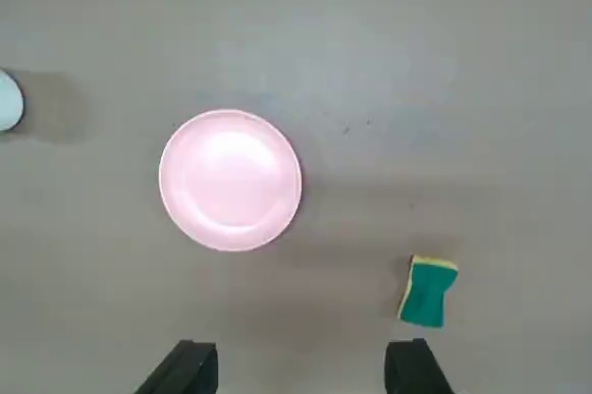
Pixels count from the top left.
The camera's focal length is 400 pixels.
**The sponge vs the pink plate located at x=230, y=179: which is smaller in real life?**
The sponge.

**Which side is the pink plate located at x=230, y=179 on compared to the sponge in the image, right or left?**
Left.

**To reach the pink plate located at x=230, y=179, which vertical direction in the picture must the sponge travel?**
Up.

